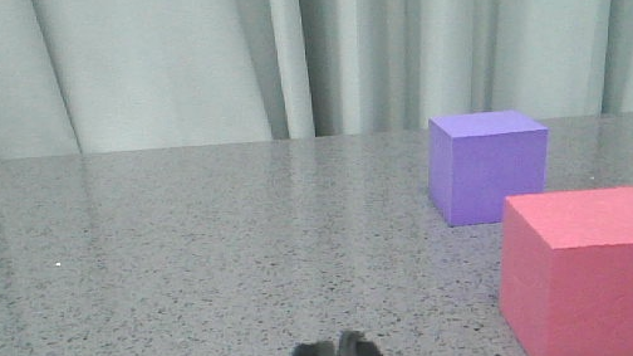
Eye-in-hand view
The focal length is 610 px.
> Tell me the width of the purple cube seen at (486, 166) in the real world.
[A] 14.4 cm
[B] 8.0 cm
[B]
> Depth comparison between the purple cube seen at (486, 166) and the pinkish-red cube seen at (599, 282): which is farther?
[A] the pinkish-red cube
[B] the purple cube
[B]
